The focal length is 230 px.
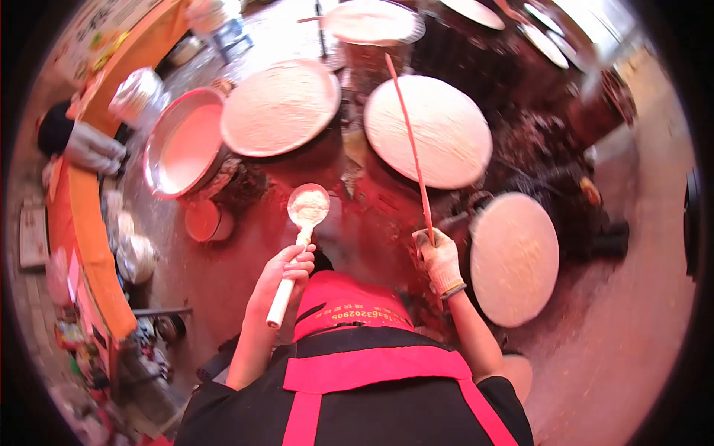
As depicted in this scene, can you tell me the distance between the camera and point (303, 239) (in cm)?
41.6

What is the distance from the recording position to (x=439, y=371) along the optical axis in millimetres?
210

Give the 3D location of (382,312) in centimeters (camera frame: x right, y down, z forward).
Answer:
(6.0, 18.0, 44.9)

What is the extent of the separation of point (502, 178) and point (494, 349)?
1266 millimetres

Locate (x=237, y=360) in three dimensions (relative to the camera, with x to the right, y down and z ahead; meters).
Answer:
(-0.188, 0.220, 0.287)

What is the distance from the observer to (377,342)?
253mm

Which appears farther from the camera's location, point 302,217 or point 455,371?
point 302,217

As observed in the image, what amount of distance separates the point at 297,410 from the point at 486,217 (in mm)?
593

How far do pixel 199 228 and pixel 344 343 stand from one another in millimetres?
1277

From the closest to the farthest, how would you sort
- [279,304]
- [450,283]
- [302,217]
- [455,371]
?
[455,371] < [279,304] < [450,283] < [302,217]

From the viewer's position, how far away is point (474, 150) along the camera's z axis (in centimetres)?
56.7

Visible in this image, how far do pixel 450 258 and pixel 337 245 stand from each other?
988 mm

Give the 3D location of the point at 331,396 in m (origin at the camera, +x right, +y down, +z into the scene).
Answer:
(-0.021, 0.164, 0.174)

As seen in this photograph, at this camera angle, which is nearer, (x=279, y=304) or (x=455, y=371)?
(x=455, y=371)

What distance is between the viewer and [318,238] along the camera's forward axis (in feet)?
4.25

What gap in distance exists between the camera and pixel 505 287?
1.671 feet

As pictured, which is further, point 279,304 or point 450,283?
point 450,283

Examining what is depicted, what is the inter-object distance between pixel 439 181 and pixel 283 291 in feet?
1.51

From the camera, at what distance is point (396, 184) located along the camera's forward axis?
65.0 cm

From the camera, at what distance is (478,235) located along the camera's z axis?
532 mm

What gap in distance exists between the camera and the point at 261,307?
0.30m

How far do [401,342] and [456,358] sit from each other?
0.08 m

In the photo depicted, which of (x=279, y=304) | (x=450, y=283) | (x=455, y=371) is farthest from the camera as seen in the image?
(x=450, y=283)
